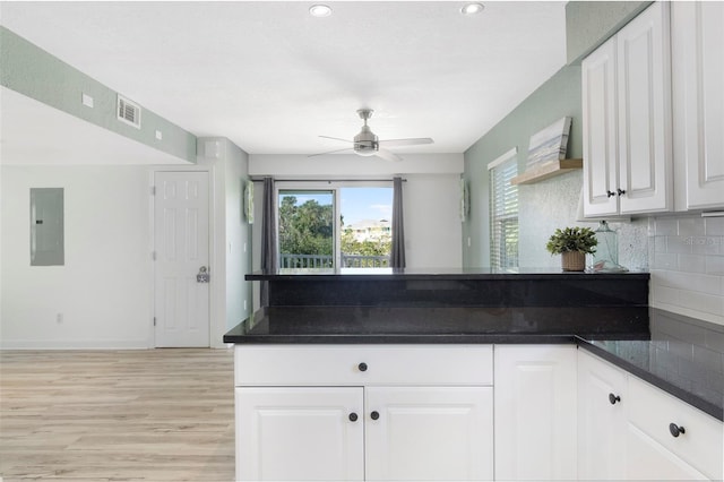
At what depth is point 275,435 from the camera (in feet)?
5.32

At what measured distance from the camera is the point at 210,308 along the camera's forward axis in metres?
5.11

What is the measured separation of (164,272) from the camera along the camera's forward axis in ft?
17.0

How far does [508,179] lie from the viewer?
451 cm

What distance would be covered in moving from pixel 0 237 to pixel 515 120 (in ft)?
19.2

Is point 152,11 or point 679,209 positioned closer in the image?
point 679,209

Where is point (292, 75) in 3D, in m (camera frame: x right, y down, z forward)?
(-0.50, -1.18, 3.15)

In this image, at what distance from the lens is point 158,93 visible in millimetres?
3547

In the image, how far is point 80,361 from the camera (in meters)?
4.66

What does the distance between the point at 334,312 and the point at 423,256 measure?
14.8 ft

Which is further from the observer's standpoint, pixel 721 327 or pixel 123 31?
pixel 123 31

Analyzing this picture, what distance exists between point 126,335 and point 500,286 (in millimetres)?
4665

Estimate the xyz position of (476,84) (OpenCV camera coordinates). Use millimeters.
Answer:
(888, -1212, 3410)

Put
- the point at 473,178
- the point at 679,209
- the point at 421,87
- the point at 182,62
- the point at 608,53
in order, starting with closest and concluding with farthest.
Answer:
1. the point at 679,209
2. the point at 608,53
3. the point at 182,62
4. the point at 421,87
5. the point at 473,178

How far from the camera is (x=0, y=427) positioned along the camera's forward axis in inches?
121

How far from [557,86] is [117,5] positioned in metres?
2.82

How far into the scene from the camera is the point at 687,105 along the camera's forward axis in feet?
4.93

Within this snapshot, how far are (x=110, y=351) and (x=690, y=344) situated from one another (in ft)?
17.9

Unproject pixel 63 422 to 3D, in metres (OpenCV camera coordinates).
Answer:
(-2.10, 1.28, 3.11)

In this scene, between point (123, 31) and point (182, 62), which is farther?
point (182, 62)

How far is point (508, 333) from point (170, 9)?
2.24m

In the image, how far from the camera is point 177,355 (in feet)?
15.9

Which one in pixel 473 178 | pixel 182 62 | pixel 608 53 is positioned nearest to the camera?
pixel 608 53
